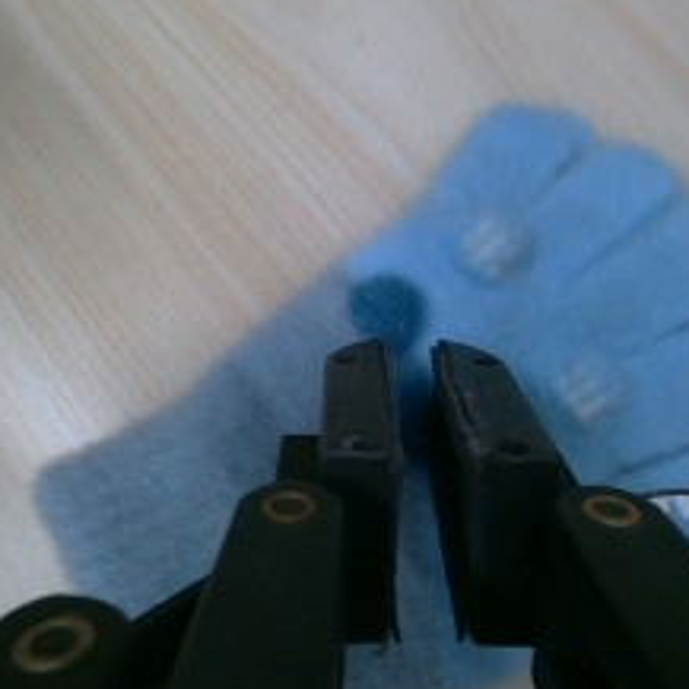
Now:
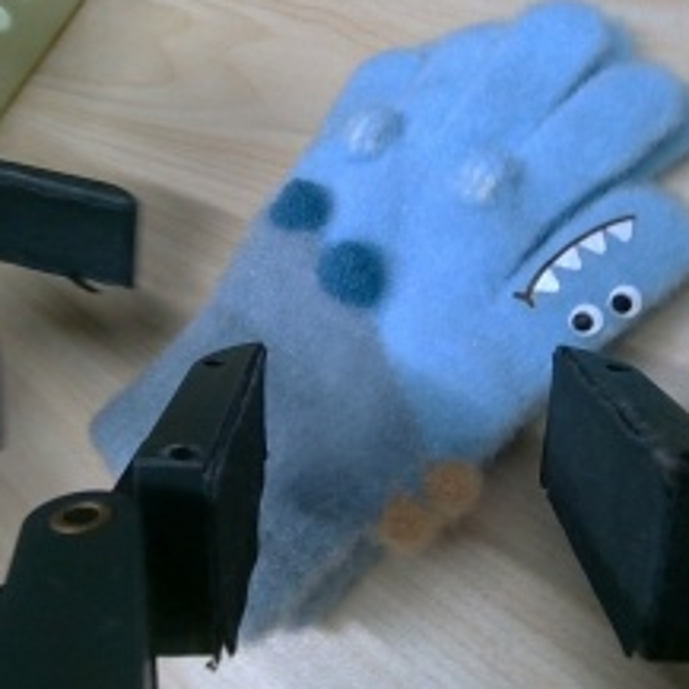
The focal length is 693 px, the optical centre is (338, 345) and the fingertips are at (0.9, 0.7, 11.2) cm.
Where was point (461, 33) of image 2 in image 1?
[627, 151]
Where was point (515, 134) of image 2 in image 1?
[636, 340]
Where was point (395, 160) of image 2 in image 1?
[513, 301]
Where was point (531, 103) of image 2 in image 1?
[668, 311]
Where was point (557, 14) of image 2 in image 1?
out of view
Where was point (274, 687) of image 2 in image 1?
out of view
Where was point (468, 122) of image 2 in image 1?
[600, 299]
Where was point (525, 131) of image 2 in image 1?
[647, 340]
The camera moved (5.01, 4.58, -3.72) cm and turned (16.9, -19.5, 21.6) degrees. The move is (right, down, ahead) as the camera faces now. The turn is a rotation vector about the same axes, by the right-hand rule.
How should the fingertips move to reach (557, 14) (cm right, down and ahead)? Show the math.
Match in image 1: out of view, so can't triangulate
Depth: about 14.0 cm
Right of the camera = (x - centre x) * depth / focal length = (557 - 338) * 14.0 / 693 = 4.4 cm
Down from the camera = (y - centre y) * depth / focal length = (14 - 345) * 14.0 / 693 = -6.7 cm
Offset = (right, down, depth) - fingertips = (4.4, -6.7, 14.0) - (0.9, 0.7, 11.2) = (3.5, -7.4, 2.8) cm
Is that point where the fingertips would close? no
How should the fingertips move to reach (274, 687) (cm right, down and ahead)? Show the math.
Match in image 1: out of view, so can't triangulate
Depth: about 13.4 cm
Right of the camera = (x - centre x) * depth / focal length = (274 - 338) * 13.4 / 693 = -1.2 cm
Down from the camera = (y - centre y) * depth / focal length = (687 - 345) * 13.4 / 693 = 6.6 cm
Offset = (right, down, depth) - fingertips = (-1.2, 6.6, 13.4) - (0.9, 0.7, 11.2) = (-2.1, 5.9, 2.2) cm
Is that point where the fingertips would close? no
